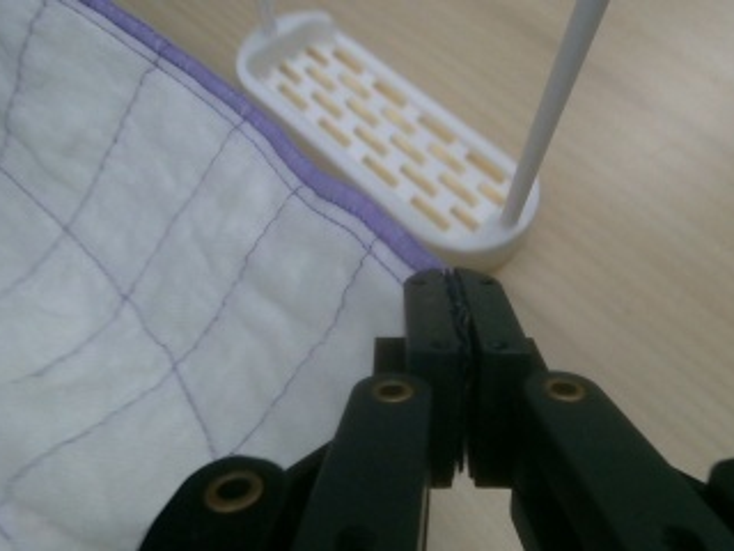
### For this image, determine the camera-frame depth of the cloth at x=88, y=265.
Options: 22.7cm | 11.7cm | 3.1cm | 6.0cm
22.7cm

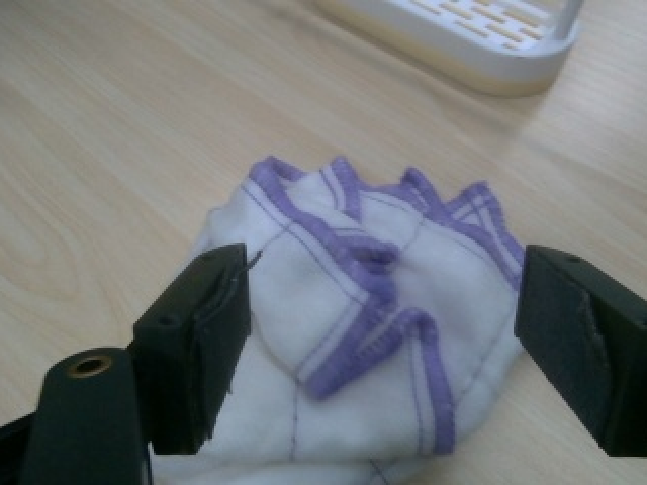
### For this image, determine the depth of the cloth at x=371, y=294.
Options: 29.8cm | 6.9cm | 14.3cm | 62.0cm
14.3cm

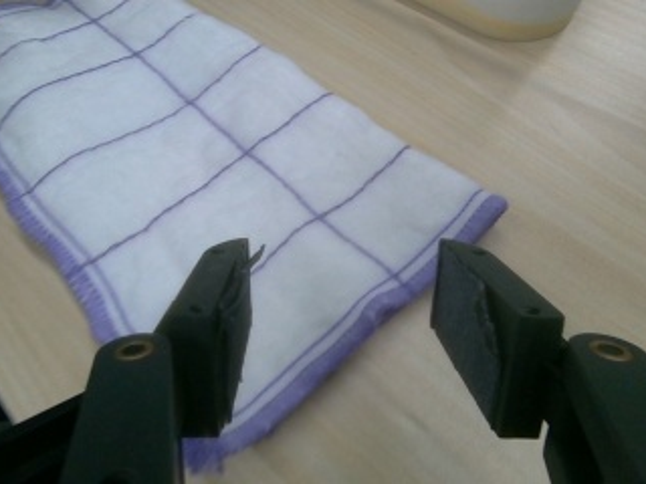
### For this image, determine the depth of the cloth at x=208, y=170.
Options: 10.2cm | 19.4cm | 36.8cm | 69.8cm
19.4cm

